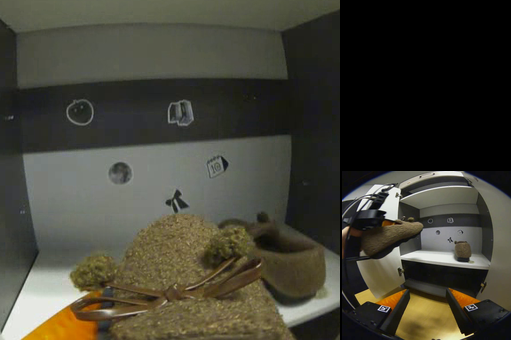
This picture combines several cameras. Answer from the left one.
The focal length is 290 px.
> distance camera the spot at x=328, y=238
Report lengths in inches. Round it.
16 in
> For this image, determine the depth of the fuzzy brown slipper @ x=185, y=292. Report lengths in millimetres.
112 mm
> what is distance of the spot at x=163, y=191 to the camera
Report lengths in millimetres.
488 mm
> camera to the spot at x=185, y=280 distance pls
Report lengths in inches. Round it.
5 in
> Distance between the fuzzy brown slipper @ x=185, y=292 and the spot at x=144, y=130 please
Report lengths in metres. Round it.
0.38 m
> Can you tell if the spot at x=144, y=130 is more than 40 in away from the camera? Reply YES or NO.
NO
